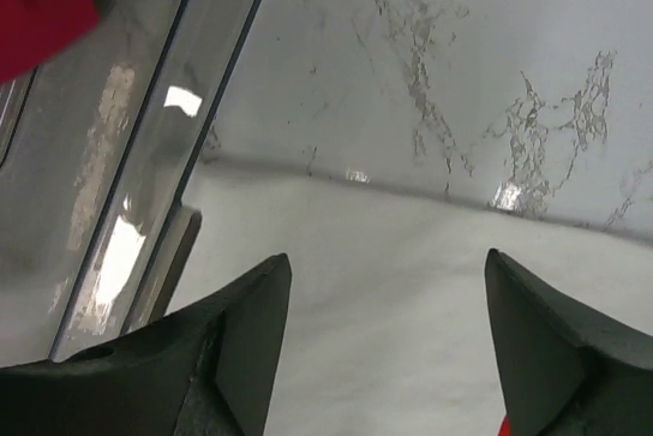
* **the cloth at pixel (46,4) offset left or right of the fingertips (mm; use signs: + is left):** 103
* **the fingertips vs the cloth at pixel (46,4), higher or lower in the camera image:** lower
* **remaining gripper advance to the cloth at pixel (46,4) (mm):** 57
